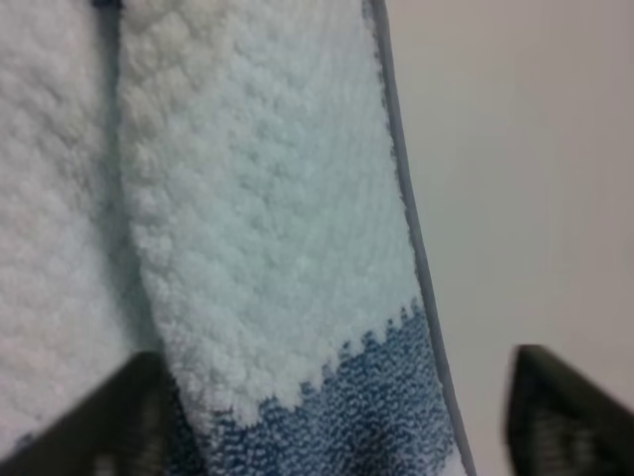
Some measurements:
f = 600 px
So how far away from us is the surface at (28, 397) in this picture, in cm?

13.4 centimetres from the camera.

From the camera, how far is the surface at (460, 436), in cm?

The surface at (460, 436) sits about 22.7 centimetres away.

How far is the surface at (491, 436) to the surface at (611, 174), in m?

Around 0.132 metres.

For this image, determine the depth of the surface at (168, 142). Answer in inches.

Maybe 4.9 inches.

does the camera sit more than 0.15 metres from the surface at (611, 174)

Yes

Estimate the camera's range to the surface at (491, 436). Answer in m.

About 0.236 metres.

